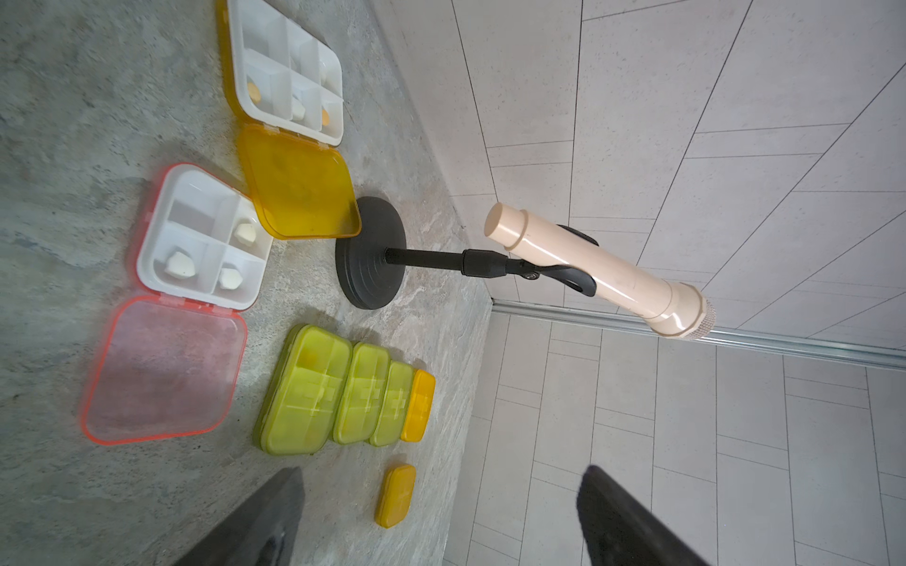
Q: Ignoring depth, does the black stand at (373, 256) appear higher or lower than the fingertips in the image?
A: Higher
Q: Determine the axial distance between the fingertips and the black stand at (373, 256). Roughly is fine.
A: 24 centimetres
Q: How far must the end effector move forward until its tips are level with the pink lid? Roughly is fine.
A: 8 centimetres
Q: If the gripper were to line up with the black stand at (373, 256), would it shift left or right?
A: Left
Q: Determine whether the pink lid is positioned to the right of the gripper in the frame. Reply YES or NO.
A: NO
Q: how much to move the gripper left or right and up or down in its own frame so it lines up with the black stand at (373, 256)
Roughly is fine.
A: 7 centimetres to the left, then 2 centimetres down
